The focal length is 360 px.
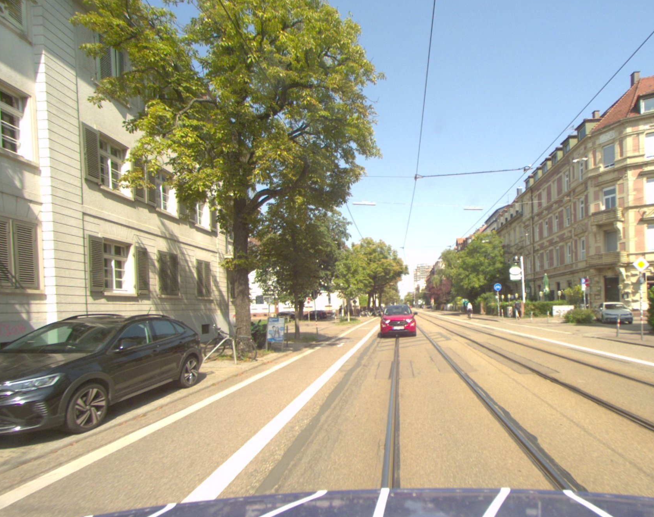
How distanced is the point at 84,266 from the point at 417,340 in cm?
1302

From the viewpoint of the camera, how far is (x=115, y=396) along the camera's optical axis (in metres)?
5.64

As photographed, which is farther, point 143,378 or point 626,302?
point 626,302

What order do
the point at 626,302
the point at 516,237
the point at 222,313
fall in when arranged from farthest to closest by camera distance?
the point at 516,237, the point at 626,302, the point at 222,313

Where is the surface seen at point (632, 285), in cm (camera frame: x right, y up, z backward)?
(2403, -188, -2427)

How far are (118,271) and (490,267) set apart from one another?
43.7m

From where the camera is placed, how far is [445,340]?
16.0m

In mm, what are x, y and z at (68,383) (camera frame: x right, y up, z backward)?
(-3169, -1606, -4895)

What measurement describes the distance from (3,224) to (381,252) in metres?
48.6

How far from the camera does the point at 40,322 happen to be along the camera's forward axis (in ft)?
34.6

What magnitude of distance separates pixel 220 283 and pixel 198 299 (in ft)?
7.19

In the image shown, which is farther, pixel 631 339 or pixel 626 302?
pixel 626 302

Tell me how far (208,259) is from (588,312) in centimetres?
2510

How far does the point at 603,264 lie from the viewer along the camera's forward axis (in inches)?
1005

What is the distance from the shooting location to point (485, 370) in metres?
8.30

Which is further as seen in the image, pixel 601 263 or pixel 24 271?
pixel 601 263

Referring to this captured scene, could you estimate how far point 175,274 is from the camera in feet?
52.2

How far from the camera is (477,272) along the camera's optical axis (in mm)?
45519

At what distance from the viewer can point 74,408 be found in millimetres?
4902

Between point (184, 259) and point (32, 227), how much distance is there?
6.12 meters

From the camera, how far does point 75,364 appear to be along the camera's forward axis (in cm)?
547

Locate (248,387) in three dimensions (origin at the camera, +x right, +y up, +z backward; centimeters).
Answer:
(-169, -293, -813)

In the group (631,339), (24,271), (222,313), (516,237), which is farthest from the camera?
(516,237)
